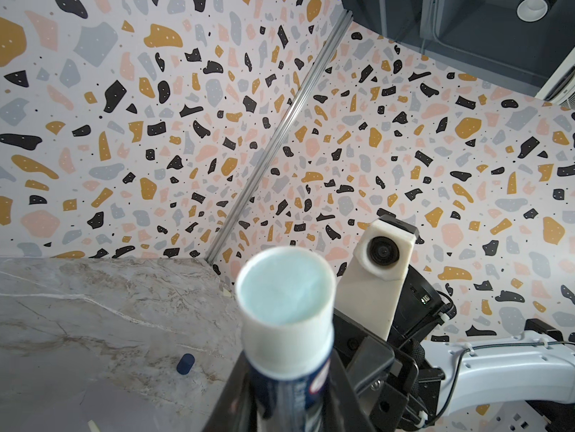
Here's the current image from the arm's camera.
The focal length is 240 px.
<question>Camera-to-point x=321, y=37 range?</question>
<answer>816 millimetres</answer>
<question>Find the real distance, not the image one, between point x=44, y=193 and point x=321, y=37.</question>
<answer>838 millimetres</answer>
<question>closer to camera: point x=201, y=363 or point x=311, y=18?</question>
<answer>Point x=201, y=363</answer>
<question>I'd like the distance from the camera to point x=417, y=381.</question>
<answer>240 millimetres</answer>
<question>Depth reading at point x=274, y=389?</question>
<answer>62 millimetres</answer>
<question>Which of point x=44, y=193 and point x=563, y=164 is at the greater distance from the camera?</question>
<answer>Point x=563, y=164</answer>
